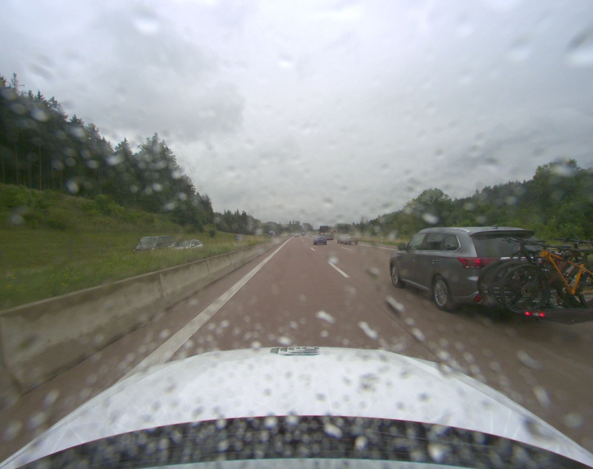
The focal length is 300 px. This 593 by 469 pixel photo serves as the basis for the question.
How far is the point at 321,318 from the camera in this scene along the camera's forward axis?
5.52m

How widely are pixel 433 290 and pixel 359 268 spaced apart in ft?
23.6

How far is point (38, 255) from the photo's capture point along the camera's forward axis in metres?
30.2

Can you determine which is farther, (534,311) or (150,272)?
(150,272)

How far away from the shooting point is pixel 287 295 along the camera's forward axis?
7.62 metres

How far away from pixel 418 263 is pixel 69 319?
6.65 metres

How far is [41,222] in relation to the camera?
123 ft

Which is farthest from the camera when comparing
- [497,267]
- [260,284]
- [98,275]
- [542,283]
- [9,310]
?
[260,284]

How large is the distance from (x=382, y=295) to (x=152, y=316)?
5.23 m

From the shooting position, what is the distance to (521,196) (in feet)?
190

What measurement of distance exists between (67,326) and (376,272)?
10302mm

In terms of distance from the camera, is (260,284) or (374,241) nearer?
(260,284)

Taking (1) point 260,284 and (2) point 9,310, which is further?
(1) point 260,284

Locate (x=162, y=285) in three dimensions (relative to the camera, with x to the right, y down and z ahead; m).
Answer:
(-2.94, 1.10, 6.50)

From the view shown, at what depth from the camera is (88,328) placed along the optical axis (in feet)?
13.5

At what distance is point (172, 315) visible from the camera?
19.3ft

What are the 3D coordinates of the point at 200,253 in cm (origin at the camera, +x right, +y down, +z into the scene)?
(-312, 60, 967)

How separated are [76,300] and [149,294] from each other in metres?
1.93

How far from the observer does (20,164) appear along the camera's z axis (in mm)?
61575

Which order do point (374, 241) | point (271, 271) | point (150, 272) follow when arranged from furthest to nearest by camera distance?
point (374, 241)
point (271, 271)
point (150, 272)

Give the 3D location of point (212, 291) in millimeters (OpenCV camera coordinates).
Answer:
(-2383, 1566, 8410)

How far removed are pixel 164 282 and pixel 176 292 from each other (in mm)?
576

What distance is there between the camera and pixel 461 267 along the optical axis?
5250 millimetres
